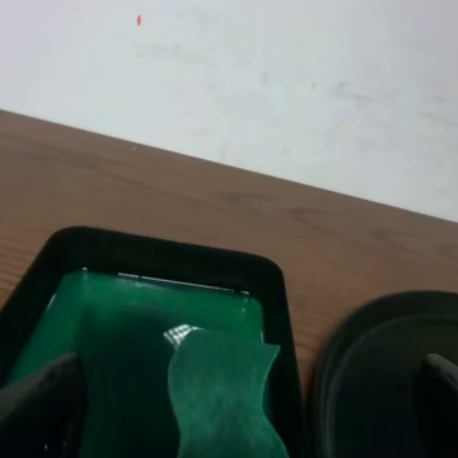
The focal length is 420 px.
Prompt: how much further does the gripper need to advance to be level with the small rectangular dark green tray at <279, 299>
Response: approx. 20.5 centimeters

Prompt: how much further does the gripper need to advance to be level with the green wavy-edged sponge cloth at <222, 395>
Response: approx. 10.8 centimeters

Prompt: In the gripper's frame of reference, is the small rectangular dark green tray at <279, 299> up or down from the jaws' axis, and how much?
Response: down: 12.6 centimeters

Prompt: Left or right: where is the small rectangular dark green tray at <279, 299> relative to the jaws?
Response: right

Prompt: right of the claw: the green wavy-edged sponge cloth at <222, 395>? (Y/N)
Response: N

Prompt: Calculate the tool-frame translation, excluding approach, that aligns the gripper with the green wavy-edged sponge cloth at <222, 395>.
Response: left: 1.7 centimeters, then down: 12.6 centimeters

